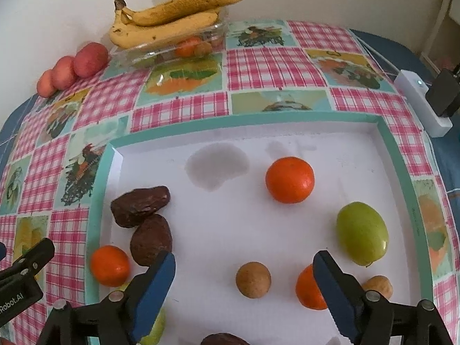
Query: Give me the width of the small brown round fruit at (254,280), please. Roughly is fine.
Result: approximately 25 mm
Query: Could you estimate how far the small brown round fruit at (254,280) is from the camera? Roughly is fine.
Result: approximately 137 mm
